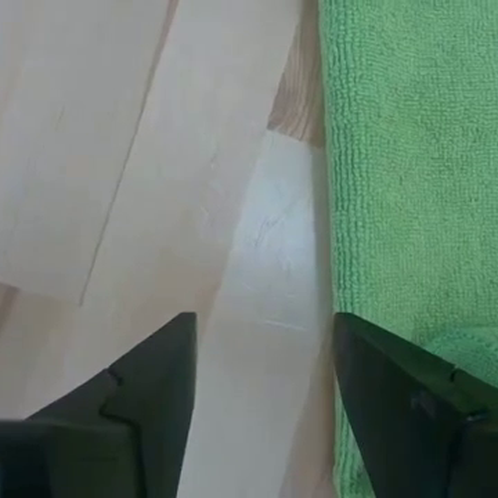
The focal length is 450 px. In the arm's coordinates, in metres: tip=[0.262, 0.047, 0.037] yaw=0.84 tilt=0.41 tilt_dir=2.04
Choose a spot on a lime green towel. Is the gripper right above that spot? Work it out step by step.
Lime green towel: pixel (495, 132)
Where the gripper would land: (230, 307)
Error right in the image: about 0.109 m
Error up in the image: about 0.069 m
Image right, in the arm's axes = (cos(yaw), sin(yaw)) = (cos(0.84), sin(0.84)) = (0.667, 0.745)
Image up, in the arm's axes = (-sin(yaw), cos(yaw)) = (-0.745, 0.667)
Move = error right * image right + error up * image up = 0.109 * (0.667, 0.745) + 0.069 * (-0.745, 0.667) = (0.021, 0.127) m
Target = tip + move = (0.262, 0.047) + (0.021, 0.127) = (0.283, 0.174) m
Length of the move = sqrt(0.021^2 + 0.127^2) = 0.129 m
Lined up (within 0.02 m)? 0.129 >= 0.02, so no
